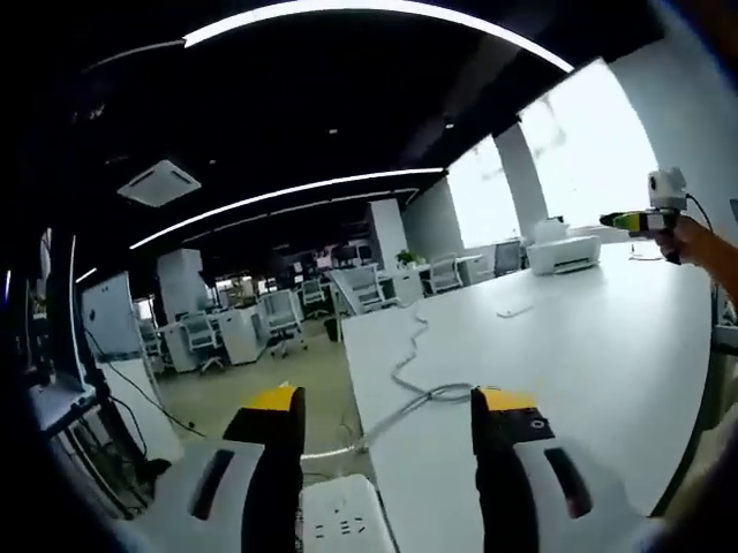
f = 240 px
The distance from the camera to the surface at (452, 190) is four hundred sixty-five centimetres.
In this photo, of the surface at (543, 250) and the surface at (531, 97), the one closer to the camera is the surface at (543, 250).
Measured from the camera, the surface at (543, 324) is fifty centimetres away.
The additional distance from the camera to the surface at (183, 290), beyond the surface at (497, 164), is sixty-nine centimetres.
